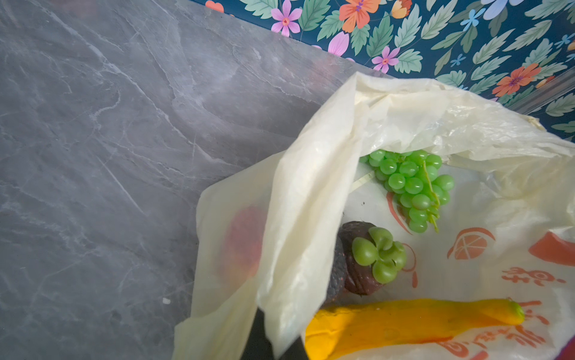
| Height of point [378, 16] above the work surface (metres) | 0.069 |
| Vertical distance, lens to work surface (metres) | 0.192 |
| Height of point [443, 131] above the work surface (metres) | 0.093 |
